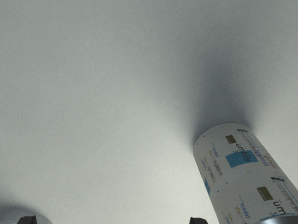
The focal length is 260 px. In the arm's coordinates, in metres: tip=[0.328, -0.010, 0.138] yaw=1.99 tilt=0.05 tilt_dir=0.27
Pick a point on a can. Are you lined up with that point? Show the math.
Can: pixel (253, 190)
Going straight down, the gripper lands at: (115, 79)
Error right in the picture ≈ 0.104 m
Error up in the picture ≈ -0.047 m
Picture right, in the arm's axes = (cos(yaw), sin(yaw)) = (cos(1.99), sin(1.99)) = (-0.407, 0.913)
Picture up, in the arm's axes = (-sin(yaw), cos(yaw)) = (-0.913, -0.407)
Move = error right * picture right + error up * picture up = 0.104 * (-0.407, 0.913) + (-0.047) * (-0.913, -0.407) = (0.001, 0.114) m
Goal = tip + move = (0.328, -0.010) + (0.001, 0.114) = (0.329, 0.104) m
Length of the move = sqrt(0.001^2 + 0.114^2) = 0.114 m
Lined up (within 0.02 m)? 0.114 >= 0.02, so no
